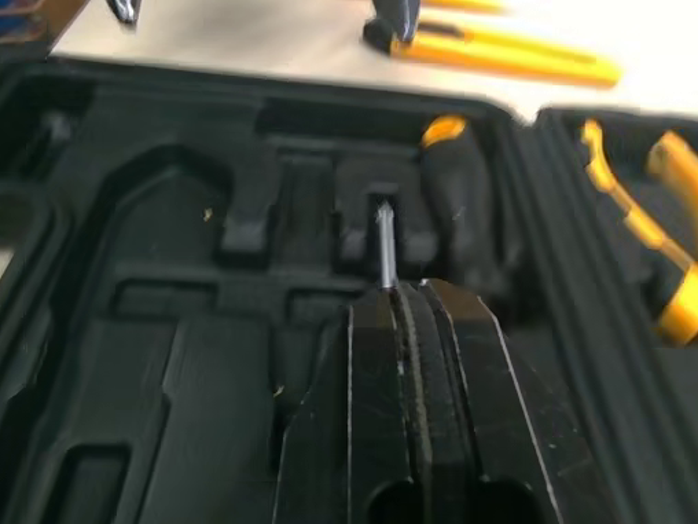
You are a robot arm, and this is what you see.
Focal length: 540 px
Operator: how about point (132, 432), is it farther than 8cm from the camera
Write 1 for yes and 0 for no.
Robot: 1
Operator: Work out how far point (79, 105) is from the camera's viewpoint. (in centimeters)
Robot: approximately 20cm
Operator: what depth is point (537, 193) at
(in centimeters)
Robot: approximately 18cm
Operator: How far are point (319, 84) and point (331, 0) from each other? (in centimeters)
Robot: approximately 14cm
